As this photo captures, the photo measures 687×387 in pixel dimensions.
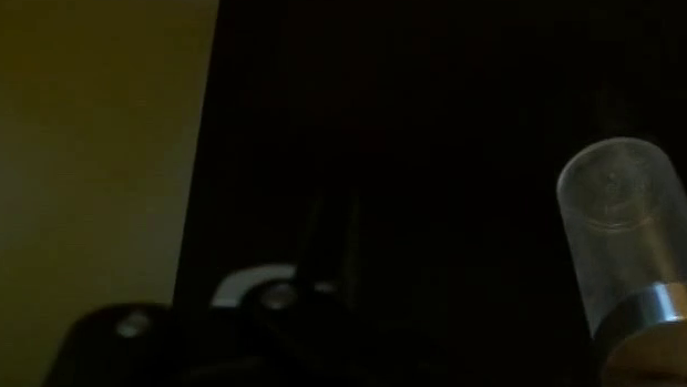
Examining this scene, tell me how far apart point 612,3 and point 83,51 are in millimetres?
575

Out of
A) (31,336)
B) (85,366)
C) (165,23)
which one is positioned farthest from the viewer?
(165,23)

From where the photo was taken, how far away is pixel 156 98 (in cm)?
71.0

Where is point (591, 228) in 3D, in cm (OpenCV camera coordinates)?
(7.9, 1.1, 25.5)

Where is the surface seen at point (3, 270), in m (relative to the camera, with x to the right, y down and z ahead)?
(-0.211, 0.047, 0.537)

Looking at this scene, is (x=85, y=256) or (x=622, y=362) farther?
(x=85, y=256)

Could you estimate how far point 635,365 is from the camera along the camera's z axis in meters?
0.22

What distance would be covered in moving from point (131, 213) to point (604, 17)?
0.43 metres

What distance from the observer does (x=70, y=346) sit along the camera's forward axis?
0.11 m

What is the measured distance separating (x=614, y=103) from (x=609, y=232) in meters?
0.05

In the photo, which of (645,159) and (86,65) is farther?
(86,65)

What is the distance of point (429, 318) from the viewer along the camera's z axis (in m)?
0.33

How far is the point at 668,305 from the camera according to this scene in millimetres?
213

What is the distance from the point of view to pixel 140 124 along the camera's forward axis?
67.5 cm

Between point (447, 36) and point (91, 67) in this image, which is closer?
point (447, 36)

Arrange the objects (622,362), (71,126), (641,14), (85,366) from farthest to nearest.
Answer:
(71,126) → (641,14) → (622,362) → (85,366)

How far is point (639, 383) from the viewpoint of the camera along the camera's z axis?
221 mm

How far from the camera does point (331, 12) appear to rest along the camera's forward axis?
0.26 meters

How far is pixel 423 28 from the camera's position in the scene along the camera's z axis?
0.849 feet

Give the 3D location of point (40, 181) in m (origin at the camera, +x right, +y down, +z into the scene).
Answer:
(-0.213, -0.010, 0.601)

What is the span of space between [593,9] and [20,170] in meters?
0.47

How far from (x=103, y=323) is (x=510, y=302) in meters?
0.24
